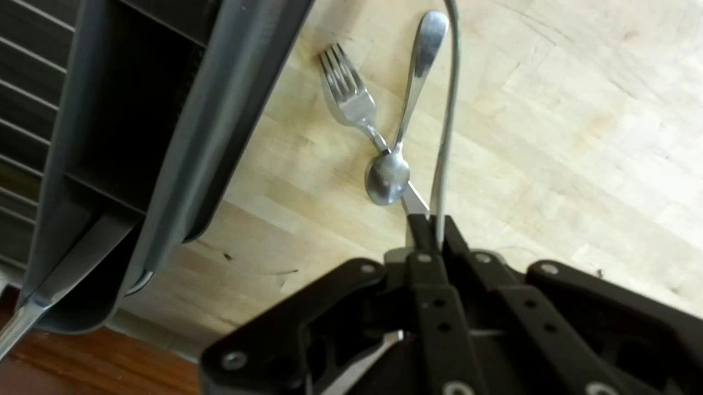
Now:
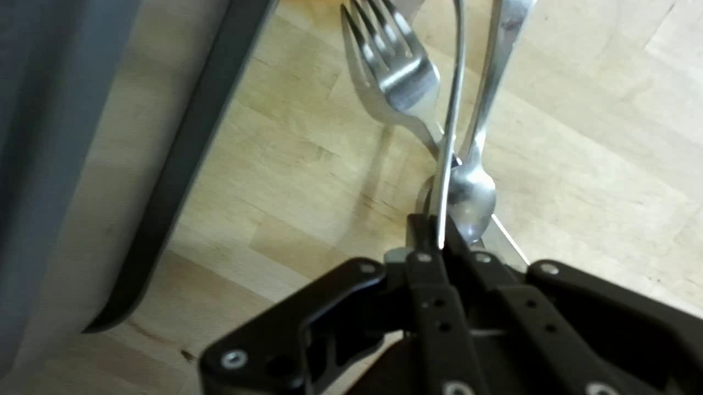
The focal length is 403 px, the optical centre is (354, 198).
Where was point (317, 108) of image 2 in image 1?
[305, 116]
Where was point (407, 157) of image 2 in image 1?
[359, 146]
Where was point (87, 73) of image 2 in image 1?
[208, 151]
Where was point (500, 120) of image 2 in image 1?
[415, 126]
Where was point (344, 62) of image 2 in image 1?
[320, 89]
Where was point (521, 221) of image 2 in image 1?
[426, 185]
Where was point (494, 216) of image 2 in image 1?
[409, 182]
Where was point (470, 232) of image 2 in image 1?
[396, 191]
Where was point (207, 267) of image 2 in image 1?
[239, 206]
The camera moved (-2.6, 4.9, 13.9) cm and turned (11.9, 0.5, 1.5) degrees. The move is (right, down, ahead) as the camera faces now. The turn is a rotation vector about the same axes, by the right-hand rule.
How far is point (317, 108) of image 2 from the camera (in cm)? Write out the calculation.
Match in image 1: (305, 116)
Lens distortion: small
With the camera's turn undone = (305, 116) rotated by (-11.9, -0.5, -1.5) degrees = (301, 202)
Disparity in y = 202 - 108 = 94 px
Pixels from centre = 202 - 198 = 4 px
Depth = (focal length × move down - pixels from centre × move ahead) / disparity = (403 × 4.9 - 4 × 13.9) / 94 = (1974.7 - 55.6) / 94 = 1919.1 / 94 = 20.4 cm
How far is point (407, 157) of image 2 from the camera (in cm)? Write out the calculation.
Match in image 1: (359, 146)
Lens distortion: small
With the camera's turn undone = (359, 146) rotated by (-11.9, -0.5, -1.5) degrees = (355, 230)
Disparity in y = 230 - 157 = 73 px
Pixels from centre = 230 - 198 = 32 px
Depth = (focal length × move down - pixels from centre × move ahead) / disparity = (403 × 4.9 - 32 × 13.9) / 73 = (1974.7 - 444.8) / 73 = 1529.9 / 73 = 21.0 cm
